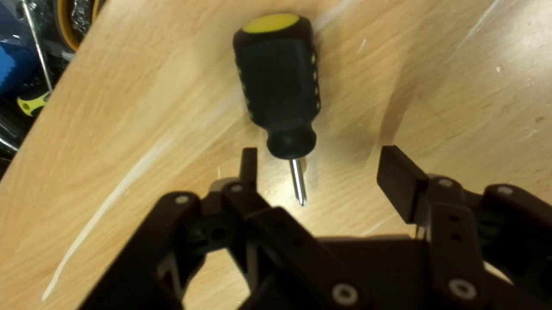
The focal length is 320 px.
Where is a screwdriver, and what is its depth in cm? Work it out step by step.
Pixel: (280, 81)
Endpoints: (249, 116), (320, 103)
Apparent span = √((320 − 249)² + (116 − 103)²) = 72 px
Actual span ≈ 3.8 cm
Distance from the camera = focal length × actual span / apparent span = 320 × 3.8 / 72 = 16.9 cm
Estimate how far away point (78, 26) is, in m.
0.26
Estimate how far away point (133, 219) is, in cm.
25.8
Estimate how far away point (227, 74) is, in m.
0.19
